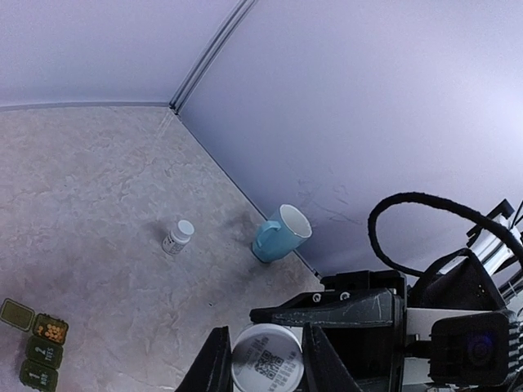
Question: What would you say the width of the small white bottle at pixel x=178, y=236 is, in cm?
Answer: Close to 3.2 centimeters.

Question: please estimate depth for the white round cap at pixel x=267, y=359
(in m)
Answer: Estimated at 0.085 meters.

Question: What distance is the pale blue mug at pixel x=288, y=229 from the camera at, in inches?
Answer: Somewhere near 20.6 inches.

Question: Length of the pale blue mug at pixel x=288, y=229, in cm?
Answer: I make the pale blue mug at pixel x=288, y=229 about 12.7 centimeters.

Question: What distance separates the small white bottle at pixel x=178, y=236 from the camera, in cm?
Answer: 43.3 centimeters, roughly.

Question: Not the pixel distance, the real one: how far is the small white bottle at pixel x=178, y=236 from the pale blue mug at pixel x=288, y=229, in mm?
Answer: roughly 198 millimeters

